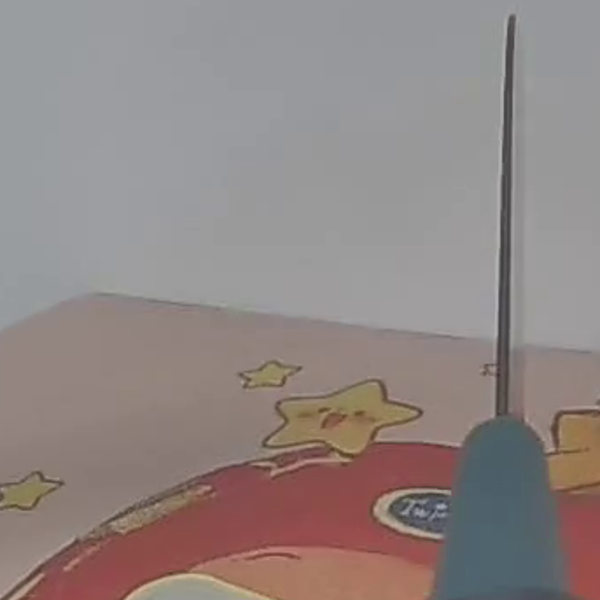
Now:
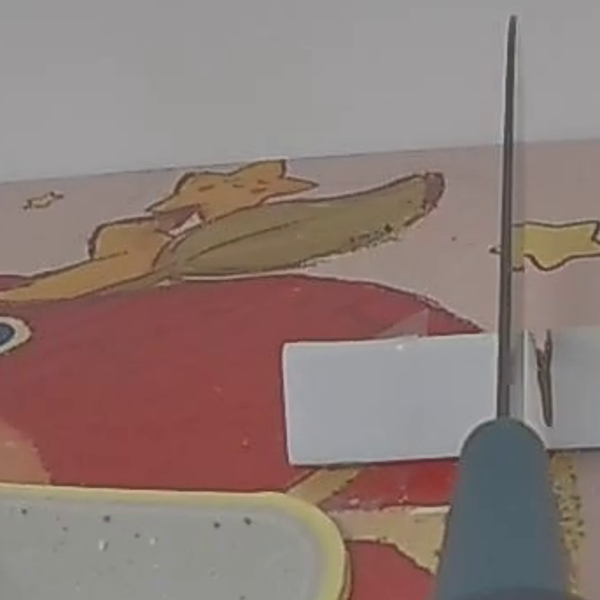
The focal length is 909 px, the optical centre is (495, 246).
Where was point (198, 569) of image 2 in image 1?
out of view
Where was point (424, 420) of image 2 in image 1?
out of view
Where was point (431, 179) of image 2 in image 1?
out of view
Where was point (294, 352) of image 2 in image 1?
out of view
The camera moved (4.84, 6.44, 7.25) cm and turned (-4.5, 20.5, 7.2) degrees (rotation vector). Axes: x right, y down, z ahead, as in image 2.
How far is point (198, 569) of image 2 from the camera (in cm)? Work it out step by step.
Same point in image 1: out of view, so can't triangulate
Estimated depth ≈ 17.7 cm
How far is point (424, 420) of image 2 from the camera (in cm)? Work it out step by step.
Same point in image 1: out of view, so can't triangulate
Estimated depth ≈ 20.6 cm
